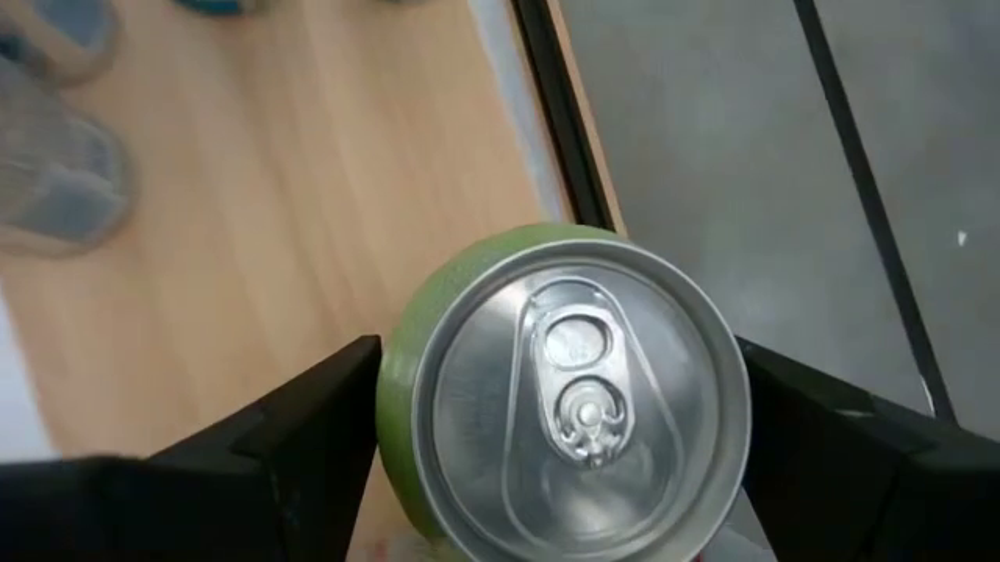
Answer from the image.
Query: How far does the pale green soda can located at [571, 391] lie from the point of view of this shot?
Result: 7.8 cm.
